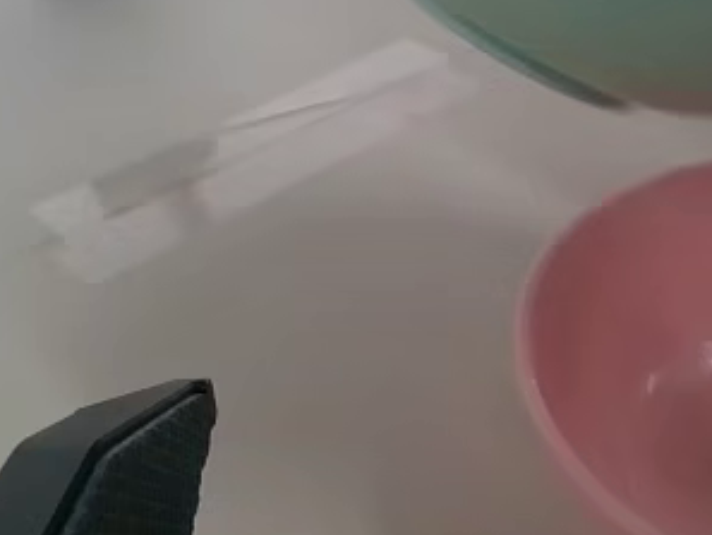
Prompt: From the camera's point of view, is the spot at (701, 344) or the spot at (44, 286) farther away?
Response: spot at (44, 286)

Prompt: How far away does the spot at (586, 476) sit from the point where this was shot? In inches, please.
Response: 6.5

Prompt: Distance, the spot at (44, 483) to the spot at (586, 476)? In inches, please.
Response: 4.5

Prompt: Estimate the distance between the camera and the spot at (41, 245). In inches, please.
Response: 13.8

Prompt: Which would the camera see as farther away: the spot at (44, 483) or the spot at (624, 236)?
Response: spot at (624, 236)

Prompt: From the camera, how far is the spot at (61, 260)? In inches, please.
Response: 13.5

